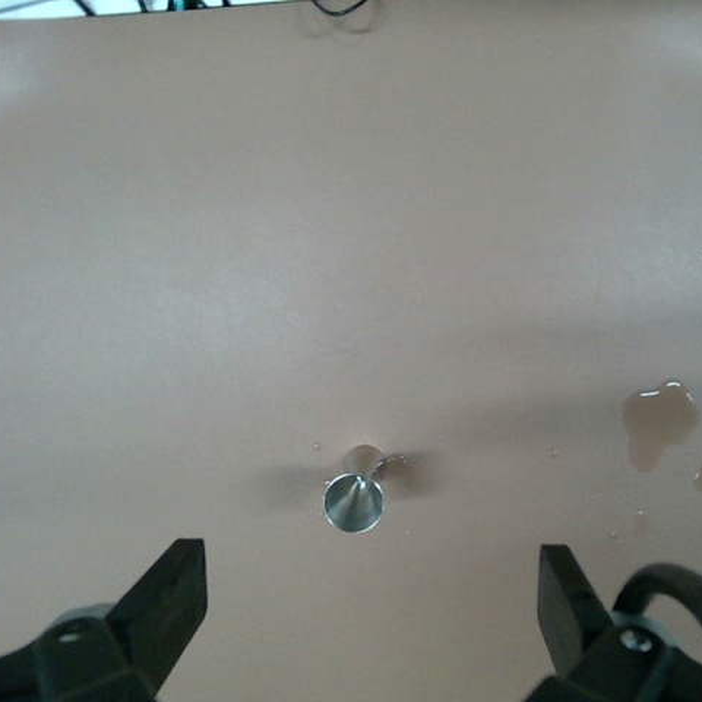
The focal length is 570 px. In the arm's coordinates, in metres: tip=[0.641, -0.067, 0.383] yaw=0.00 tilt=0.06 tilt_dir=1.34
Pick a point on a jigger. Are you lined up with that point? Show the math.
Jigger: at (356, 495)
Spot straight below the gripper: (393, 408)
Offset right in the picture ≈ -0.030 m
Offset up in the picture ≈ -0.057 m
Picture right, in the arm's axes = (cos(yaw), sin(yaw)) = (cos(0.00), sin(0.00)) = (1.000, 0.000)
Picture up, in the arm's axes = (-sin(yaw), cos(yaw)) = (0.000, 1.000)
Move = offset right · picture right + offset up · picture up = -0.030 · (1.000, 0.000) + (-0.057) · (0.000, 1.000) = (-0.030, -0.057) m
Target = tip + move = (0.641, -0.067) + (-0.030, -0.057) = (0.611, -0.124) m
Length of the move = √((-0.030)² + (-0.057)²) = 0.064 m
Lined up (within 0.02 m)? 0.064 ≥ 0.02, so no
